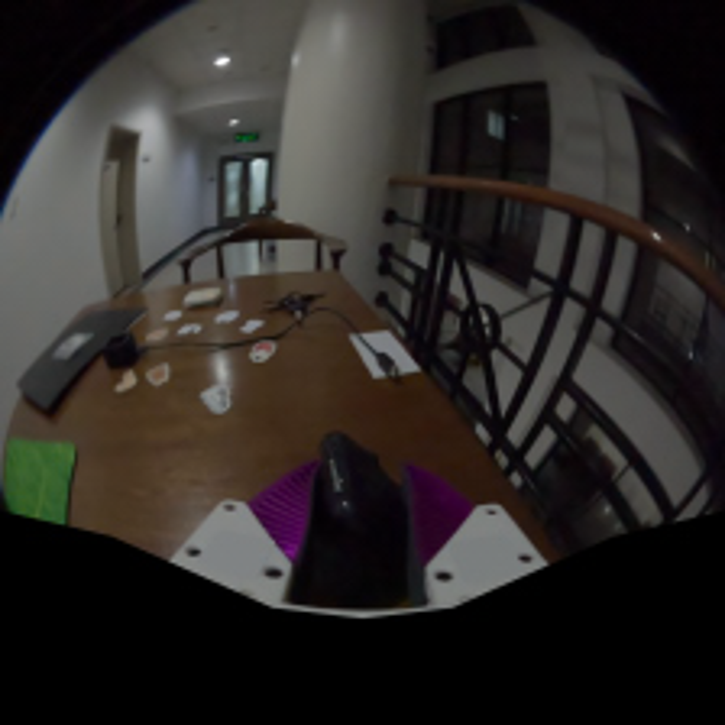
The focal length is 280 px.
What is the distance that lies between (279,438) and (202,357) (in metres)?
0.173

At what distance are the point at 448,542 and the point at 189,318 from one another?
0.472 meters

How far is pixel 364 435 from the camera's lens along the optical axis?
0.800 feet

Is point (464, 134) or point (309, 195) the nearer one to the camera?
point (309, 195)

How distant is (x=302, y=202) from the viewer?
4.302ft

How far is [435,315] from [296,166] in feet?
3.574

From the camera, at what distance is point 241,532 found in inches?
3.24

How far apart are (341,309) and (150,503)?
0.399m

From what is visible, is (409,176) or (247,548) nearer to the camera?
(247,548)

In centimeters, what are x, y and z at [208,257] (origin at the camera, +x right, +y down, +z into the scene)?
(-234.0, -158.1, 362.9)

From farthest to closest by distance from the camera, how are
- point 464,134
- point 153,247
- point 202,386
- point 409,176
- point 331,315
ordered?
point 464,134 > point 153,247 > point 409,176 > point 331,315 > point 202,386

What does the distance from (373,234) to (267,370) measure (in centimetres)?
126.6

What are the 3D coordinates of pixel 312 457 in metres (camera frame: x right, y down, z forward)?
(-0.041, 0.078, 0.217)

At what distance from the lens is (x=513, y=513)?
0.584 feet

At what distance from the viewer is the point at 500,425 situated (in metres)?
0.743

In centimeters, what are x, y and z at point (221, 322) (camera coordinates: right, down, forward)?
(-22.0, -6.2, 40.0)

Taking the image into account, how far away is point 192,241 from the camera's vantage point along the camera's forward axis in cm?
474.3

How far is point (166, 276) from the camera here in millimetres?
2892

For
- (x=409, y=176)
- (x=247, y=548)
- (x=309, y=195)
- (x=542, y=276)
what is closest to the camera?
(x=247, y=548)

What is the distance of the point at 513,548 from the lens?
7.2 cm

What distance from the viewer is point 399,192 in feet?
4.345

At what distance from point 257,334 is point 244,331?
2.4 centimetres

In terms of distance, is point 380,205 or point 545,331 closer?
point 545,331
